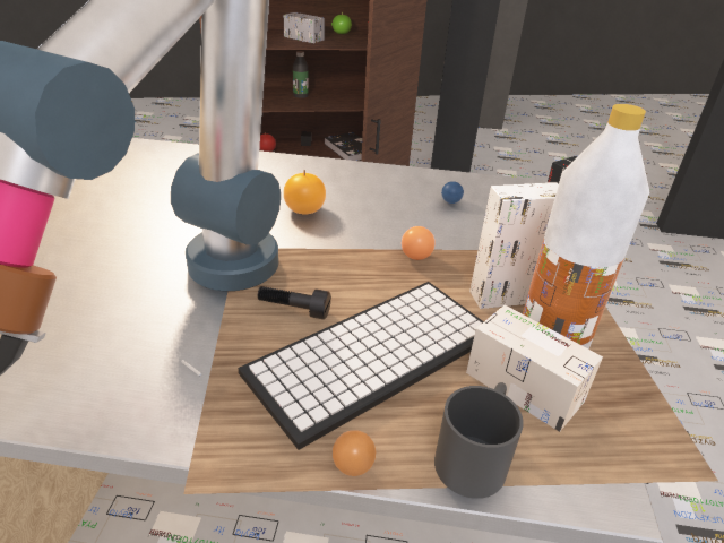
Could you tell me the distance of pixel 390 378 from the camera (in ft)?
2.10

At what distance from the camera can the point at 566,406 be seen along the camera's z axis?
0.59 meters

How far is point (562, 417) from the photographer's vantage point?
59.9 centimetres

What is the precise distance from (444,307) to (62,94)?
500 mm

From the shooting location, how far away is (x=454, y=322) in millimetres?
725

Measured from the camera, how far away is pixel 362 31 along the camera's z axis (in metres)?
2.22

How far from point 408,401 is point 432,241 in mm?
288

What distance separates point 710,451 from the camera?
1469 millimetres

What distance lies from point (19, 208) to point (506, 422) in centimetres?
48.6

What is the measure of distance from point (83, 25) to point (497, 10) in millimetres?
2136

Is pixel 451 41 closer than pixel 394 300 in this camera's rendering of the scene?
No

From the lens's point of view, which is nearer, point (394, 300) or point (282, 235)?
point (394, 300)

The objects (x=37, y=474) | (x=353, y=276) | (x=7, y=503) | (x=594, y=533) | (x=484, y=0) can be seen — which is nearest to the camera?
(x=594, y=533)

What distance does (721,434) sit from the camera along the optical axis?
4.976 feet

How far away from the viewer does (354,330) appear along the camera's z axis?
703 millimetres

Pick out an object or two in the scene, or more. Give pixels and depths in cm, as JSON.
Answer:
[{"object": "bottle", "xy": [589, 230], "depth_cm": 57.6}, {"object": "box", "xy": [533, 365], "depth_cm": 59.8}, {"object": "mug", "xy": [480, 424], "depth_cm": 58.2}]

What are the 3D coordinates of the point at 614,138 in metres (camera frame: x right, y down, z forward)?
(0.246, -0.130, 0.547)

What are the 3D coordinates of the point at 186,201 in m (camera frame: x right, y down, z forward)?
(-0.231, -0.091, 0.736)
